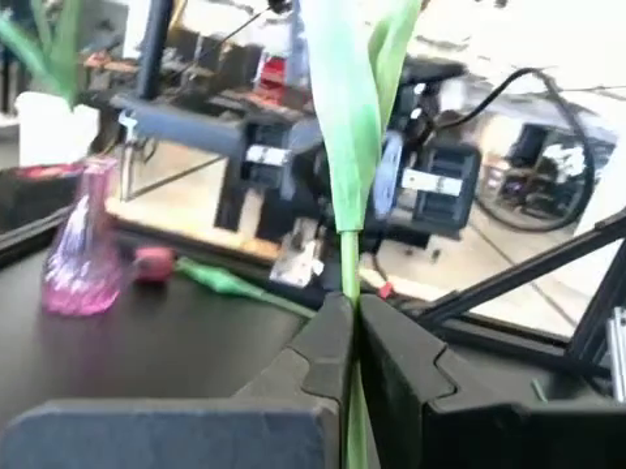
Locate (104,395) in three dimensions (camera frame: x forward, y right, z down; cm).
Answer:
(31.7, -15.7, 12.2)

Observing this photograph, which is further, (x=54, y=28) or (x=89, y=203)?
(x=89, y=203)

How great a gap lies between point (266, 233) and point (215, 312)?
0.463 metres

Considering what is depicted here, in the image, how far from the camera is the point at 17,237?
1.552ft

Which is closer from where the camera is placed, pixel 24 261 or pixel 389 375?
pixel 389 375

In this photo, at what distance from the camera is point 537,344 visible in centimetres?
57.1

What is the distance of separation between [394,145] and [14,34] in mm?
296

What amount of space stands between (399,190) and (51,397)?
11.56 inches

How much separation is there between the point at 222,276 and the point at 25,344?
0.212m

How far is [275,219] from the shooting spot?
909mm

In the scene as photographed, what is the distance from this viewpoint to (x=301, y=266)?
593mm

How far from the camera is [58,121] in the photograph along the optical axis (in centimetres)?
256.1

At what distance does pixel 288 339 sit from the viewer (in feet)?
1.488

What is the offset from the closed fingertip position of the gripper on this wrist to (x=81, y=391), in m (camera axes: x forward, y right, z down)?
(0.206, -0.185, 0.098)

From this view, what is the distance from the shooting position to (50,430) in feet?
0.117

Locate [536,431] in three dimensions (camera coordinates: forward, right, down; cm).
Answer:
(3.5, 1.9, 1.6)

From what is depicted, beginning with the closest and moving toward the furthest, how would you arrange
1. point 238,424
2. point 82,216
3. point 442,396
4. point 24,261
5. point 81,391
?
1. point 238,424
2. point 442,396
3. point 81,391
4. point 82,216
5. point 24,261

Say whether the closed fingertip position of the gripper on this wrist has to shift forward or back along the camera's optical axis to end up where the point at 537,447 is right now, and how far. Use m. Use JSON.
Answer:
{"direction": "back", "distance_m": 0.074}

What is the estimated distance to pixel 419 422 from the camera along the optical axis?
6.0 centimetres

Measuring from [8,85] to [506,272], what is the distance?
4607 millimetres

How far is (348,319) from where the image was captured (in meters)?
0.088

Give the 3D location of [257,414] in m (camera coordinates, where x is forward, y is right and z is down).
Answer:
(0.035, -0.005, 0.015)

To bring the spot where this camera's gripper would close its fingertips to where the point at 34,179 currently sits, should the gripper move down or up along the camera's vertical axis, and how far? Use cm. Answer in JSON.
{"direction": "up", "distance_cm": 27.3}

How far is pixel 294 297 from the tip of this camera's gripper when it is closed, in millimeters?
436

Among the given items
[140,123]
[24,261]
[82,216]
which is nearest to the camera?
[82,216]

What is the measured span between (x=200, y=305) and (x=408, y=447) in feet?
1.411
